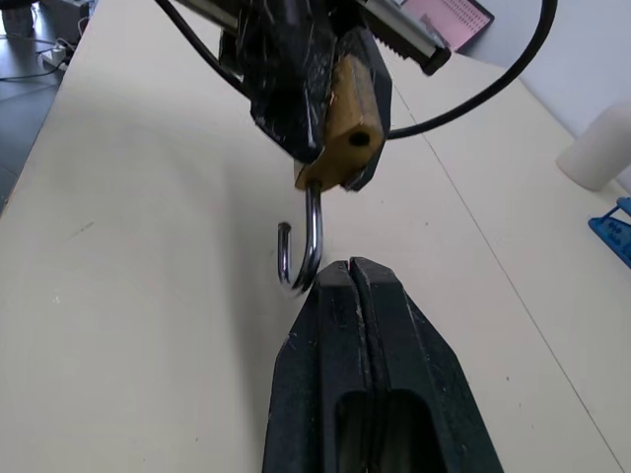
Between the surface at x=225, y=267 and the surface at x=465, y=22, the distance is 106.6 cm.
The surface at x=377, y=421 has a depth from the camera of 6.0 cm.
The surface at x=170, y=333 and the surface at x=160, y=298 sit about 2.3 cm from each other.
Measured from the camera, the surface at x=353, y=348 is 6.5 cm away.
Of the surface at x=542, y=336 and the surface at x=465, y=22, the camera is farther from the surface at x=465, y=22.
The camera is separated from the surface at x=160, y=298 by 22.5 cm.
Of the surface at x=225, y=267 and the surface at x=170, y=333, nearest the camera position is the surface at x=170, y=333.
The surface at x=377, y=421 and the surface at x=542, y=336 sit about 32.0 cm from each other.
